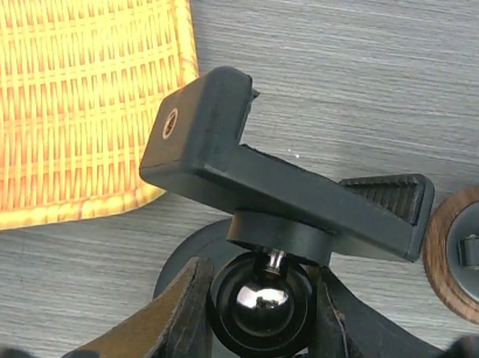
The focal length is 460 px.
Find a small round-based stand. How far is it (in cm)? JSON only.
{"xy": [455, 248], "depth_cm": 28.8}
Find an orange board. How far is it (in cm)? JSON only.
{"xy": [44, 46], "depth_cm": 29.6}
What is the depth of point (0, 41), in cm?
29.3
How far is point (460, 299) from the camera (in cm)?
28.6
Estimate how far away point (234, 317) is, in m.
0.114
